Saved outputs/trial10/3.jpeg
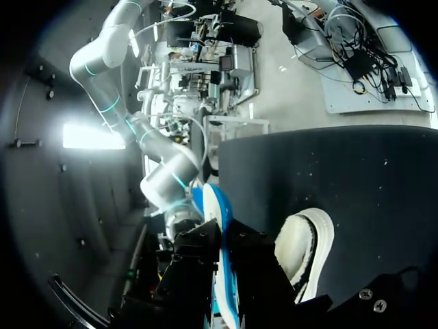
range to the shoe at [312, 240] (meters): 0.141
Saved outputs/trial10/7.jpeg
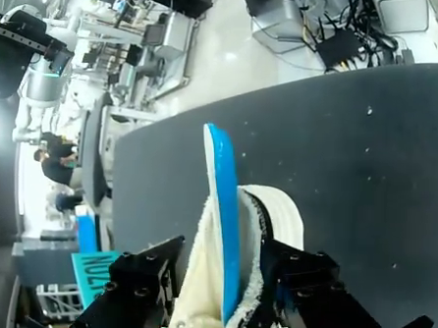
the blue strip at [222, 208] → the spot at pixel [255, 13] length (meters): 0.960
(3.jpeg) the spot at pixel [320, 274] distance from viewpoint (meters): 0.153
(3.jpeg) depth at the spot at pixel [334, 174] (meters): 0.157
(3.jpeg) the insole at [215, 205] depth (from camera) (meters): 0.114
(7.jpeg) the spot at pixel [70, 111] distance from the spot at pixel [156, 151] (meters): 3.901
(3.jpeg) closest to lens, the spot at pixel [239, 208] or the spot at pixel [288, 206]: spot at pixel [288, 206]
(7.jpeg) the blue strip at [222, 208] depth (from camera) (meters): 0.100
